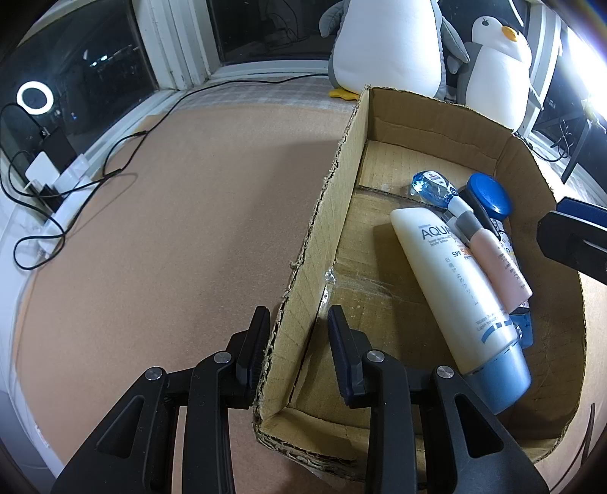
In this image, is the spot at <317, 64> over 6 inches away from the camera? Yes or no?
Yes.
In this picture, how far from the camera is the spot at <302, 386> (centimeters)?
11.3
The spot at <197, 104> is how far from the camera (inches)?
13.0
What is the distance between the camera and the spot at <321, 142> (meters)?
0.226
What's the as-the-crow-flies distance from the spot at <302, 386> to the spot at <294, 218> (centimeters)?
11.7
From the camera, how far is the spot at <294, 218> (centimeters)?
17.6
